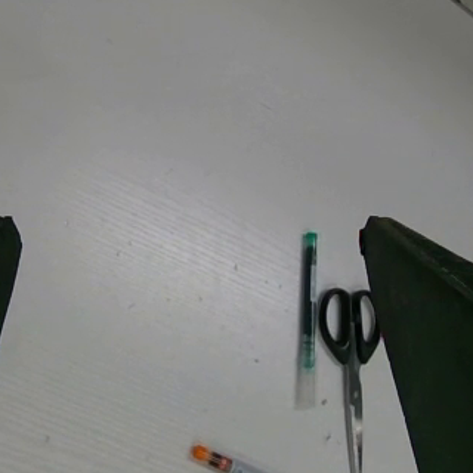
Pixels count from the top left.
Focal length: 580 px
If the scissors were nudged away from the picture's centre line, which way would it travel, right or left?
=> Right.
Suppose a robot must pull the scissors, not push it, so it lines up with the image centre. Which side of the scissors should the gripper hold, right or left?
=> Left.
